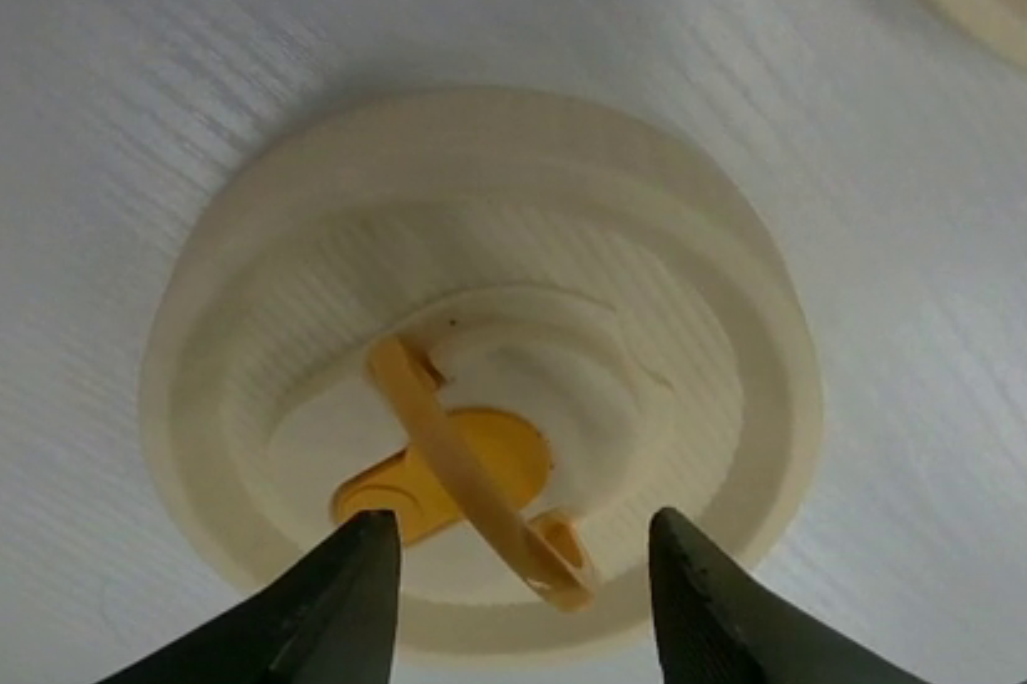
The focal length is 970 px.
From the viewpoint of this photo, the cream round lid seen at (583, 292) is 152 millimetres away.
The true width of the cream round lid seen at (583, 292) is 113 millimetres.
